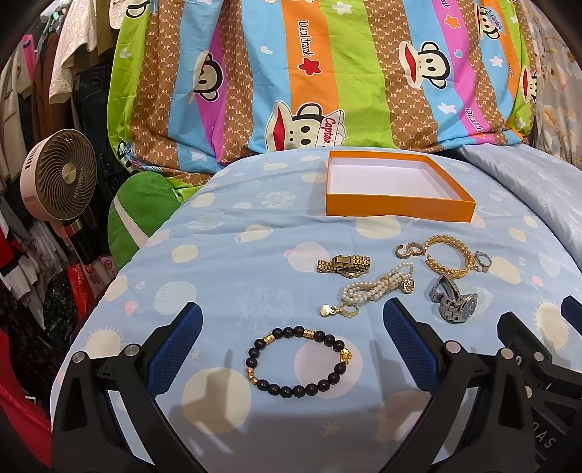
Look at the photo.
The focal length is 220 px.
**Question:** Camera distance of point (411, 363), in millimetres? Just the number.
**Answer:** 74

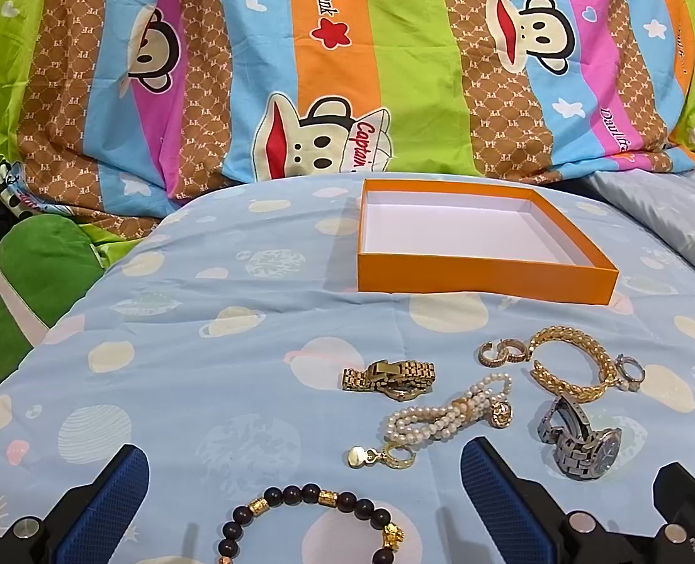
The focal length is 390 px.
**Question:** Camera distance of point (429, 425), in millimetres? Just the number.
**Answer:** 163

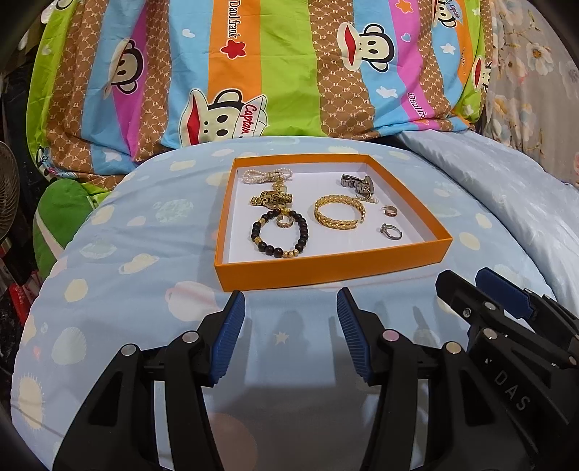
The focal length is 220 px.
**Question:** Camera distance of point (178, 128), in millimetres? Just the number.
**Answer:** 437

